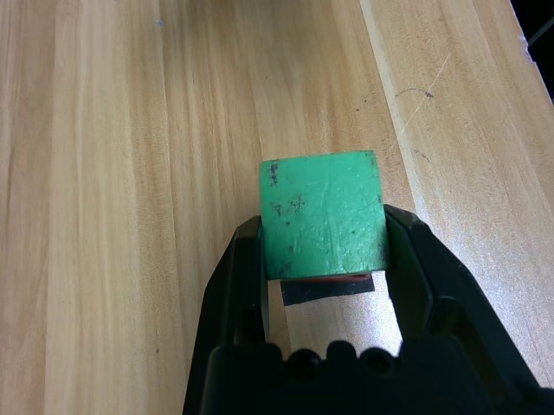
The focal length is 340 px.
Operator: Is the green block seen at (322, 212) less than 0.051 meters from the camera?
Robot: no
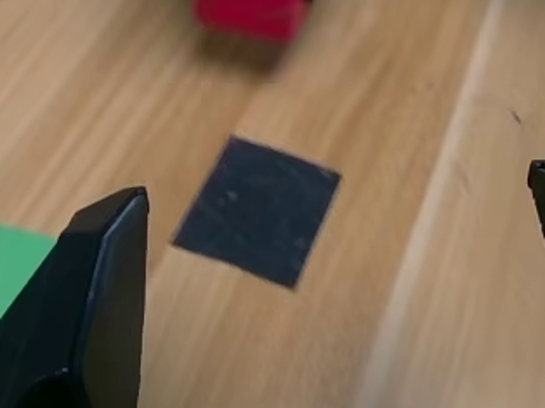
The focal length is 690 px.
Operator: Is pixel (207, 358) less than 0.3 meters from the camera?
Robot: yes
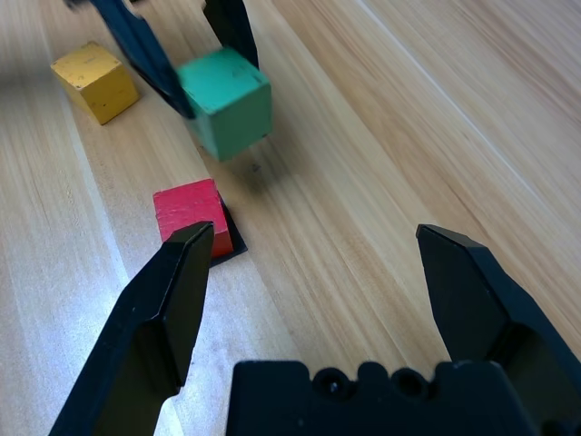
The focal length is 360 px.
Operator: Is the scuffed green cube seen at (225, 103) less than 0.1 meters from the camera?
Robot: no
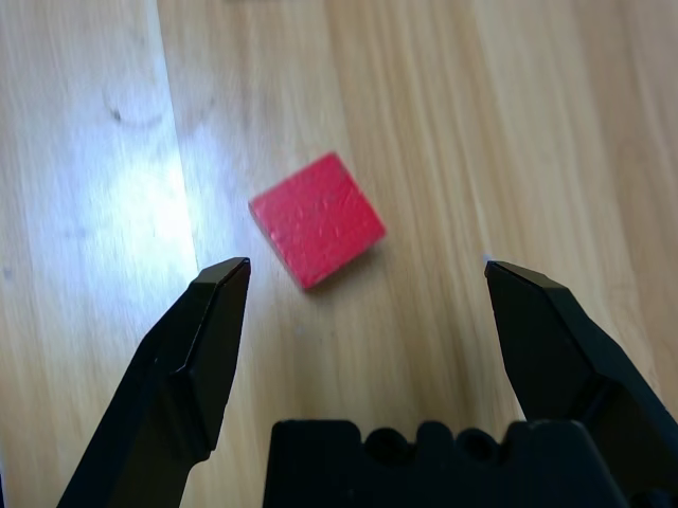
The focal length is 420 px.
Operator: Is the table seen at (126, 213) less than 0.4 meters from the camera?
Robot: yes
